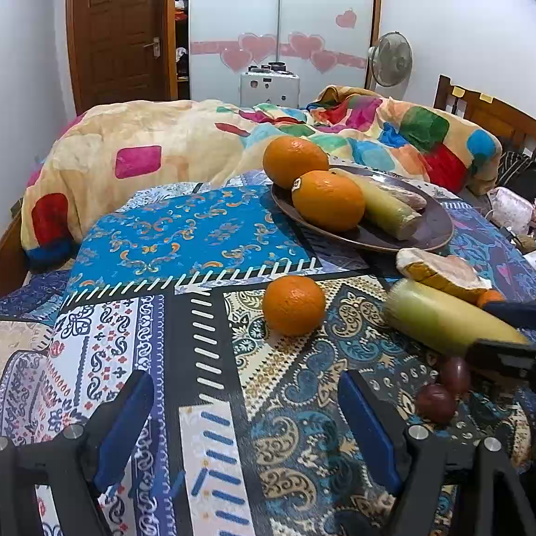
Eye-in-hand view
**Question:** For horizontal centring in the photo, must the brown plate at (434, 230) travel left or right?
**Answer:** Left.

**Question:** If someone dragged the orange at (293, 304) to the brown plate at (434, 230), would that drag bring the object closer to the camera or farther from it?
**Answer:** Farther.

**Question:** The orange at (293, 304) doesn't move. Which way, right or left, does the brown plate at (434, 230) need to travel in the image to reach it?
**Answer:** Left.

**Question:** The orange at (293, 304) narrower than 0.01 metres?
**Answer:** No.

